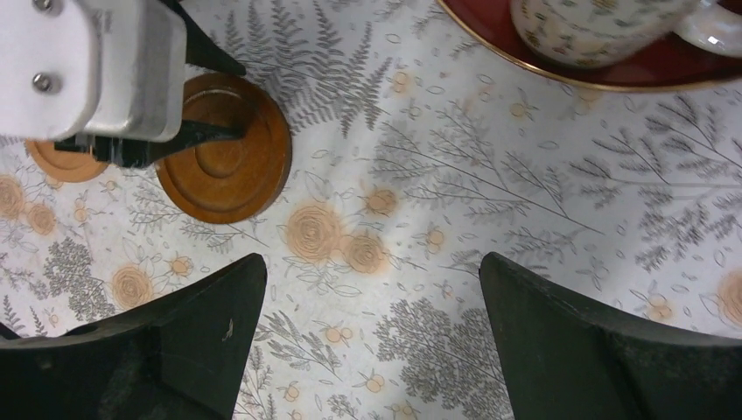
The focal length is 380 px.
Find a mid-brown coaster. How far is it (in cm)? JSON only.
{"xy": [222, 178], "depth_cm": 27.8}
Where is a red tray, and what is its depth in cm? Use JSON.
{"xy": [671, 66], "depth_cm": 21.1}
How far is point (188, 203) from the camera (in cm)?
28.6
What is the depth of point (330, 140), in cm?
26.7
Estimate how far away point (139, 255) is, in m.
0.311
